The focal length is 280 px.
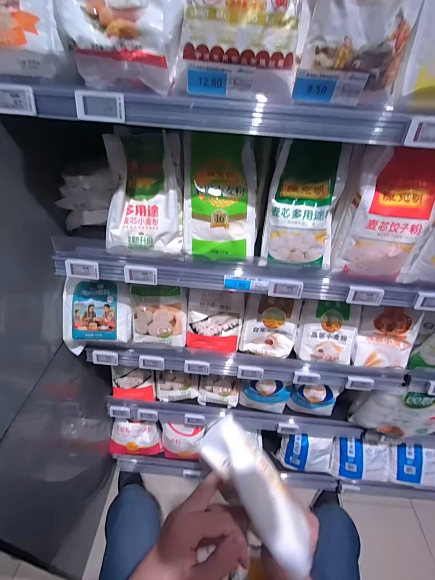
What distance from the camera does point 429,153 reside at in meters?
0.45

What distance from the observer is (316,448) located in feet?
3.35

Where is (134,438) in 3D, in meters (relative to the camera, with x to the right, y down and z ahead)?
(-0.313, 0.561, 1.053)

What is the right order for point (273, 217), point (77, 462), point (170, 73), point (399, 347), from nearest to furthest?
point (170, 73), point (273, 217), point (399, 347), point (77, 462)

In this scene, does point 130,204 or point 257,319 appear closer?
point 130,204

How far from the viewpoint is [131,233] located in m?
0.57

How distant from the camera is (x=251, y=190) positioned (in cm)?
54.5

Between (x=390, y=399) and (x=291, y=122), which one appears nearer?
(x=291, y=122)

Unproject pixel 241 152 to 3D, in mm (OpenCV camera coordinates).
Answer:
(45, -265, 538)

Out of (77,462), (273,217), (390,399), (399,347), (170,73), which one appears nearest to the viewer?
(170,73)

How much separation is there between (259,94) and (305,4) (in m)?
0.12

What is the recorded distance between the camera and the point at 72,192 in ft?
2.09

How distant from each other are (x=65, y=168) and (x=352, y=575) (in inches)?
41.68

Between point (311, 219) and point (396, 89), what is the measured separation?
0.21m

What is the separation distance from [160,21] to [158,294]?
0.49m

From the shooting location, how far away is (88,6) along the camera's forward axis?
35.8 cm

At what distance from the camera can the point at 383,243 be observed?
51.4 centimetres

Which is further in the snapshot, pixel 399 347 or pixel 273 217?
pixel 399 347

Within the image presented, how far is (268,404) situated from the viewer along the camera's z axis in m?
0.91

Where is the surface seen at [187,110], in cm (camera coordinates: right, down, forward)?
(-4.6, -27.5, 42.6)

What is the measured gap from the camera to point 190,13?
1.151 feet

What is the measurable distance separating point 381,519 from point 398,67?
1459mm

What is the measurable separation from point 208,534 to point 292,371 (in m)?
0.52
